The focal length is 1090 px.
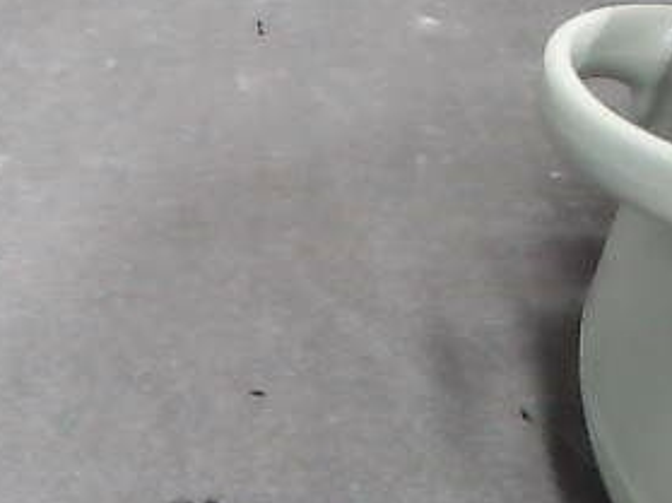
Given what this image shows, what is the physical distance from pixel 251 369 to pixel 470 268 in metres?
0.087

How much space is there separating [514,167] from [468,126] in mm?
32

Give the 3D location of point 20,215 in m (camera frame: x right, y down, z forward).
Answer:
(-0.106, -0.013, 0.362)

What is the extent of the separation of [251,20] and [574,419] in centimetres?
27.2

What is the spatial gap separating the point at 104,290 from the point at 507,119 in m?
0.186

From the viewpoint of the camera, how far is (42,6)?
503 mm

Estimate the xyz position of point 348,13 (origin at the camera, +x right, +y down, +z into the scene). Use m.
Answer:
(0.005, -0.110, 0.518)

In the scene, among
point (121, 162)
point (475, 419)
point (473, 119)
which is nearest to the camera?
point (475, 419)

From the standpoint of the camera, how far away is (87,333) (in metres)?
0.313

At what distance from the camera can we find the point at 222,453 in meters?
0.279

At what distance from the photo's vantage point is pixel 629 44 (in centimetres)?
22.3

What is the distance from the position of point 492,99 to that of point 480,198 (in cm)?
7.7

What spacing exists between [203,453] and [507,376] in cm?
9.1

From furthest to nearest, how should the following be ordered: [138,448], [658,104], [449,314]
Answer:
[449,314], [138,448], [658,104]

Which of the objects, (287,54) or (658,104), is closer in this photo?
(658,104)

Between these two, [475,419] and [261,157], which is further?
[261,157]

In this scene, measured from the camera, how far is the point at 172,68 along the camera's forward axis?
0.459m

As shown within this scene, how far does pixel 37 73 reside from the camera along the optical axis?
44.7cm

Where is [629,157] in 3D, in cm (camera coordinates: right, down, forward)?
(4.5, -1.4, 17.7)

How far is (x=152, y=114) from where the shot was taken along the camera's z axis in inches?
16.77

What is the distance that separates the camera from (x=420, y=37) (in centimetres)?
50.0

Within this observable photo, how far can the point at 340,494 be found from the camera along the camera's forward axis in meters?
0.271
